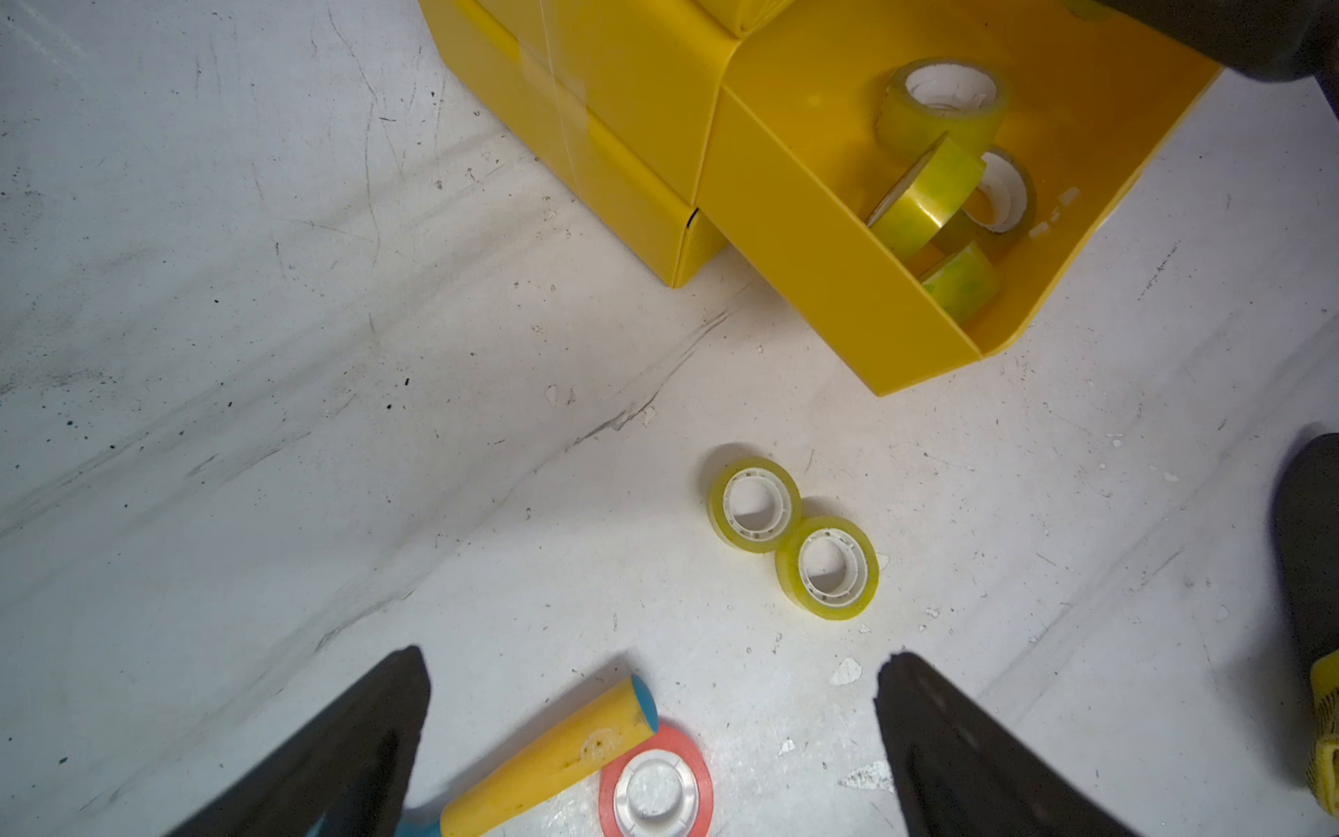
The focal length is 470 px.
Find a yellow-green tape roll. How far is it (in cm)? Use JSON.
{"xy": [825, 559], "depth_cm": 25.7}
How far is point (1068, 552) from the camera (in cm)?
26.8
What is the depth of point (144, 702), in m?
0.22
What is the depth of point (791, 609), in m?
0.25
